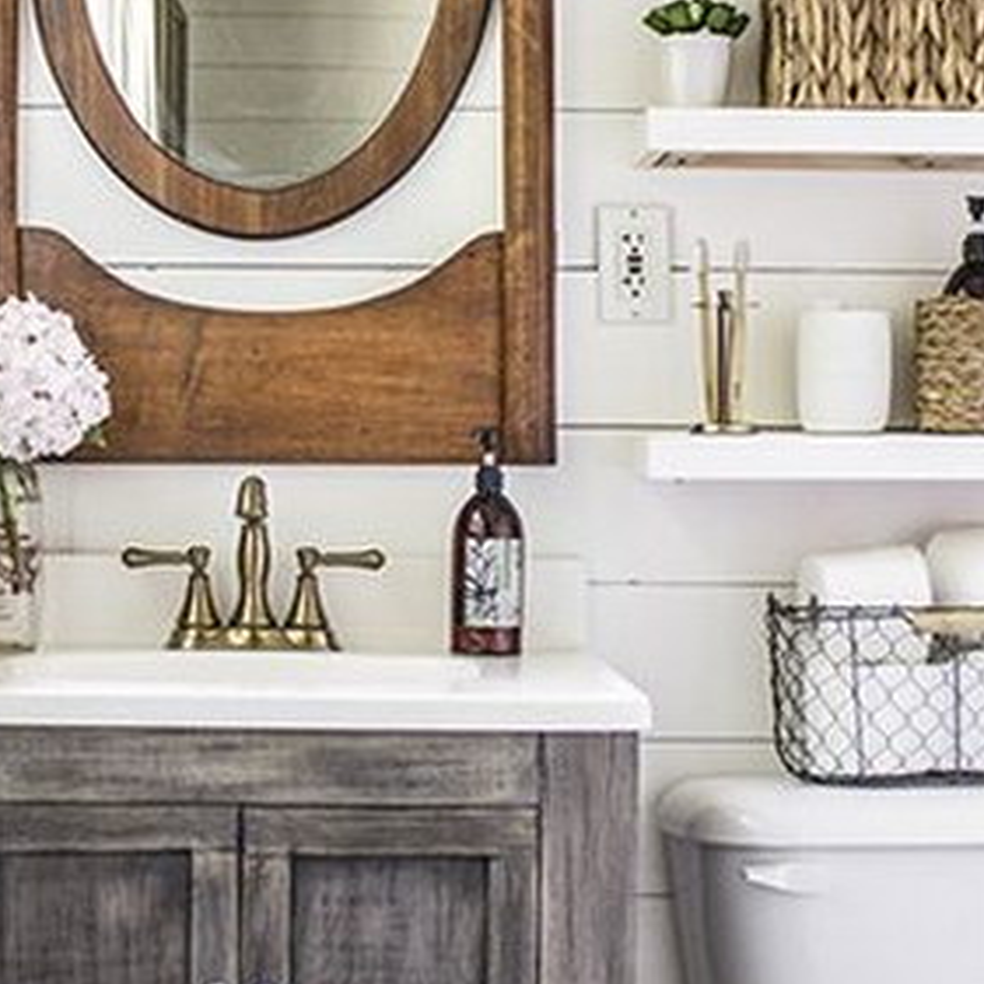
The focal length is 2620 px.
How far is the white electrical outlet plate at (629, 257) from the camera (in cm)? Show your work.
Opposite edges: (634, 206), (634, 323)
True span: about 12.5 cm
Span in pixels = 323 - 206 = 117 px
Distance = focal length * true span / span in pixels = 2620 * 12.5 / 117 = 279.9 cm
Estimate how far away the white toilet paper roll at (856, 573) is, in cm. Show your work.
Opposite edges: (796, 584), (930, 575)
True span: about 13.5 cm
Span in pixels = sqrt((930 - 796)^2 + (584 - 575)^2) = 134 px
Distance = focal length * true span / span in pixels = 2620 * 13.5 / 134 = 264.0 cm
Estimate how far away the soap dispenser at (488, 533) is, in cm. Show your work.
Opposite edges: (492, 432), (485, 661)
True span: about 23.1 cm
Span in pixels = sqrt((492 - 485)^2 + (661 - 432)^2) = 229 px
Distance = focal length * true span / span in pixels = 2620 * 23.1 / 229 = 264.3 cm
